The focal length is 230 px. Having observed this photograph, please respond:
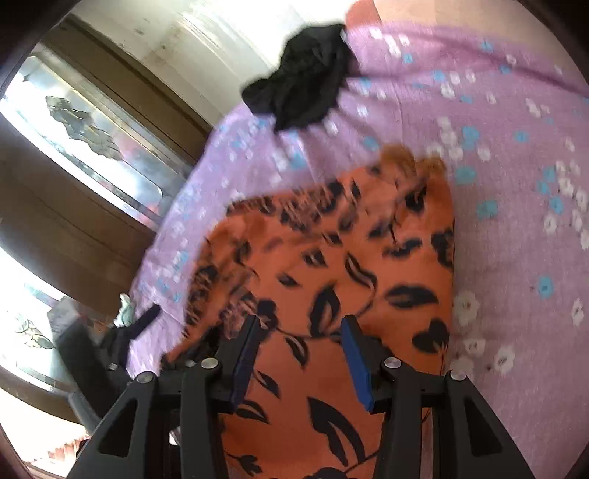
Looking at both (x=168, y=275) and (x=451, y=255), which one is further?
(x=168, y=275)

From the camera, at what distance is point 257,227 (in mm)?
225

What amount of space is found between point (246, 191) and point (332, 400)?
32.2 centimetres

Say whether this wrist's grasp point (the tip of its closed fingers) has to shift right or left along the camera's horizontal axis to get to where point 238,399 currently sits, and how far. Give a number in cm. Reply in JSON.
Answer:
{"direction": "left", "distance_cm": 2.2}

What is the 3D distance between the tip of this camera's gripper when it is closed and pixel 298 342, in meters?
0.017

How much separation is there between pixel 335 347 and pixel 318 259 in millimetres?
66

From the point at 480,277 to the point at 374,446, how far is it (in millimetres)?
135

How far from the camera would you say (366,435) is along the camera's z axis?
8.9 cm

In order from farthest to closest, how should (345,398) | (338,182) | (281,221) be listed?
(281,221)
(338,182)
(345,398)

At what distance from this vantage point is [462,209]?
15.5 cm

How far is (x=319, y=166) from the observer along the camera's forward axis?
0.272 meters

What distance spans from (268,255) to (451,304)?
0.146m

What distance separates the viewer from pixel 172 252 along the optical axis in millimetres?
406

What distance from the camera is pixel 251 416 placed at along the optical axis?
122mm

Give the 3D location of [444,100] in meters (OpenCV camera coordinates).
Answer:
(0.209, -0.228, 0.213)

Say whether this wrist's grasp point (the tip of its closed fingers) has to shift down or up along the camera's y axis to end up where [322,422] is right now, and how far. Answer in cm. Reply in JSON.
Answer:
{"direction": "down", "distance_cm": 5.4}

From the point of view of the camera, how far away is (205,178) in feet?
1.634

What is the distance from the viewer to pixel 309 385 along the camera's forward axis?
117 mm

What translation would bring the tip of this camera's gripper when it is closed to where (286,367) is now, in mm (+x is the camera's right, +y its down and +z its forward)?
(-9, 31, 1)

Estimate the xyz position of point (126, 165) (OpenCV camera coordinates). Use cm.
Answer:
(-70.3, -38.5, 66.5)

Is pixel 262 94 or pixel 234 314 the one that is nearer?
pixel 234 314

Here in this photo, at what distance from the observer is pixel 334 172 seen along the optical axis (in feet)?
0.840

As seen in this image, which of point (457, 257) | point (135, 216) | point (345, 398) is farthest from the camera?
point (135, 216)

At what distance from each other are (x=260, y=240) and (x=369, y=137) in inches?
7.70

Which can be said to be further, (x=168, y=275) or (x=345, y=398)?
(x=168, y=275)

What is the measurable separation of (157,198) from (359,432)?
1.024 metres

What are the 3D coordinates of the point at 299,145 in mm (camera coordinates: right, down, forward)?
(1, -180, 326)
